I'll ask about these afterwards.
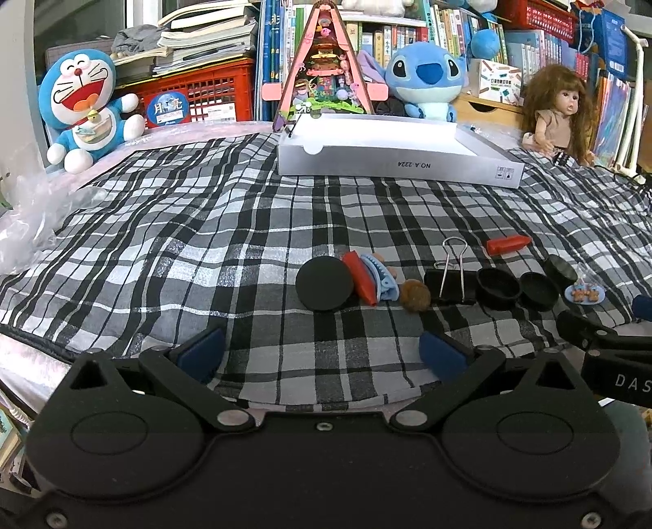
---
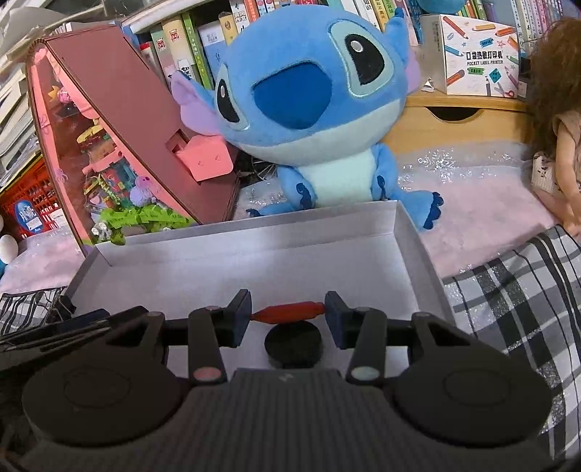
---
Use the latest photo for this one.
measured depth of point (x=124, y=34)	7in.
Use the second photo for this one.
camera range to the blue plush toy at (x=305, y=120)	6in.
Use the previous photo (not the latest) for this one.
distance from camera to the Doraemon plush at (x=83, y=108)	15in.
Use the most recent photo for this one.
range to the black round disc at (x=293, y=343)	6in.
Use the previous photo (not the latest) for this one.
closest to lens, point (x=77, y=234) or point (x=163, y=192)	Point (x=77, y=234).
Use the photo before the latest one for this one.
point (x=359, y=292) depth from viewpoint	7in.
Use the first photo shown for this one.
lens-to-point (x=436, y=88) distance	17in.
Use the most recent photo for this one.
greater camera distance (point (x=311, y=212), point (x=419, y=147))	Point (x=419, y=147).
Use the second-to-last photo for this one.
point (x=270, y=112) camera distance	22in.
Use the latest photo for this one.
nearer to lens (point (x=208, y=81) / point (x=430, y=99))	Point (x=430, y=99).
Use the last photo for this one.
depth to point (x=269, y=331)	6in.
